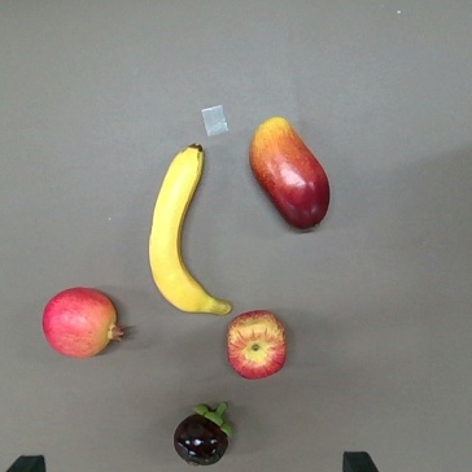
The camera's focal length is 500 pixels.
After turning the printed photo 360 degrees, which side of the apple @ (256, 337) is the banana on, right or left?
Answer: left
If the wrist camera rolled 180 degrees about its lens axis, on which side of the banana would the apple appear, right or left?
Answer: left
